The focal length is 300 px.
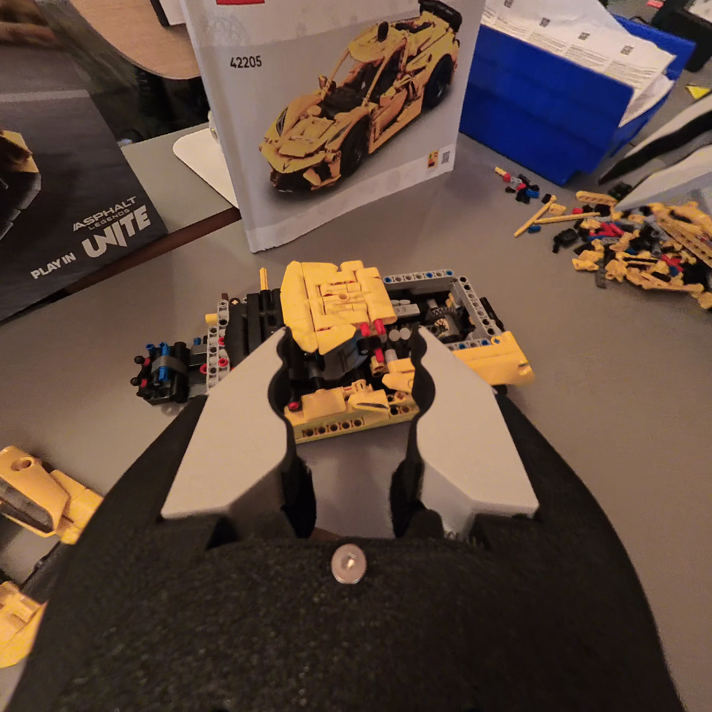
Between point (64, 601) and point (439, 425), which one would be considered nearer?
point (64, 601)

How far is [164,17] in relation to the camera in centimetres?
16.7

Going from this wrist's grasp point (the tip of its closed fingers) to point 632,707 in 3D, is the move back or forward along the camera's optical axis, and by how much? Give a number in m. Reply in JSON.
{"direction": "back", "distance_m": 0.116}

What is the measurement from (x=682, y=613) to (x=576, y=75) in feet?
1.462

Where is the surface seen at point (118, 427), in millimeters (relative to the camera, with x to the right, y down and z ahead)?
(-156, 47, 196)

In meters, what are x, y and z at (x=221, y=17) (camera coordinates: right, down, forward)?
(-0.069, -0.173, 0.152)

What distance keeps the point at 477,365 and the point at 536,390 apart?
0.090 m

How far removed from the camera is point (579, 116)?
1.034ft

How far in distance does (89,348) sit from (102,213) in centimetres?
10.3

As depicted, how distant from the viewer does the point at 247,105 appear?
0.612ft

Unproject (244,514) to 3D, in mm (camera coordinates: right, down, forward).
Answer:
(-24, 34, 64)

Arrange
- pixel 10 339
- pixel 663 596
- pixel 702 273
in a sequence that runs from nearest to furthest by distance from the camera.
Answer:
pixel 663 596 < pixel 10 339 < pixel 702 273

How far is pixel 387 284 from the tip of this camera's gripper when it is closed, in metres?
0.076

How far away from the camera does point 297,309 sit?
0.549 feet

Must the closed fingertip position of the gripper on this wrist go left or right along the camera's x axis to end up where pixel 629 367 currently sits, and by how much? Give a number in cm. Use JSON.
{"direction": "right", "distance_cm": 23.1}

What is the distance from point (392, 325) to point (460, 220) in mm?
197

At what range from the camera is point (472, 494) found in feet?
0.210

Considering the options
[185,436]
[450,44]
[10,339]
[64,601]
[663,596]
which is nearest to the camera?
[64,601]

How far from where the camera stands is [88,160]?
204mm

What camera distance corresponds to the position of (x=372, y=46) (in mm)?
217

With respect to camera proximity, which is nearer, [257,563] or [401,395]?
[257,563]

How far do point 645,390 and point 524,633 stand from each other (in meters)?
0.292

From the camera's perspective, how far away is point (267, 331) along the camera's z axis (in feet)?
0.625

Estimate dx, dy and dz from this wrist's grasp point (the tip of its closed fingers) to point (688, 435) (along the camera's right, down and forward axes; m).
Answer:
(0.253, 0.075, 0.075)

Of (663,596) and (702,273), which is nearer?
(663,596)

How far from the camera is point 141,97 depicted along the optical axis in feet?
4.862

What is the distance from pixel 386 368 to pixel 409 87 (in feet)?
0.863
